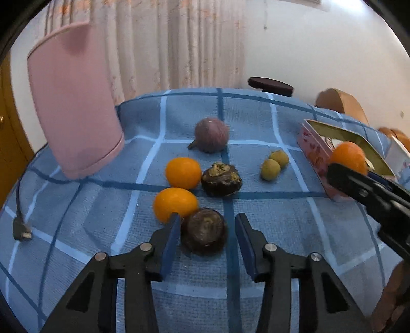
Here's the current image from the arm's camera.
The distance between the camera and the dark brown round fruit seen at (203, 231) comes out to 4.6 inches.
The direct distance between the purple fruit seen at (211, 138) and the surface at (296, 239) works out to 6.1 inches.
Between the wrinkled dark fruit seen at (221, 179) and the purple fruit seen at (211, 138), the nearer to the camera turns out to be the wrinkled dark fruit.
The surface at (240, 86) lies at roughly 84.6 inches from the camera.
Between the surface at (160, 292) and the surface at (196, 191), the one more in the foreground is the surface at (160, 292).
The distance between the lens and the surface at (312, 65) is 57.4 inches.
Relative to the camera, the surface at (296, 239) sits at a depth of 5.1 inches.
